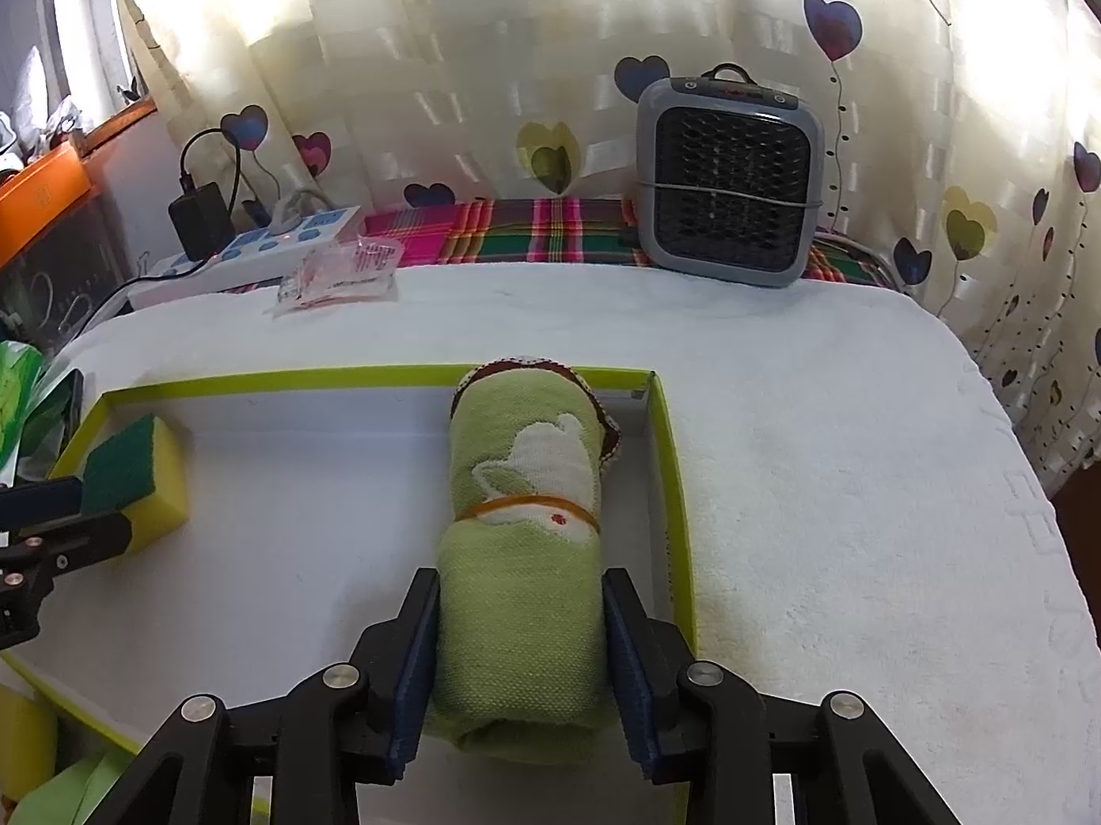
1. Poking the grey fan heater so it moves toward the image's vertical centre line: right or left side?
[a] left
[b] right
[b]
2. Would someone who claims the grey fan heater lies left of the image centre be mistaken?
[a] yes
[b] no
[a]
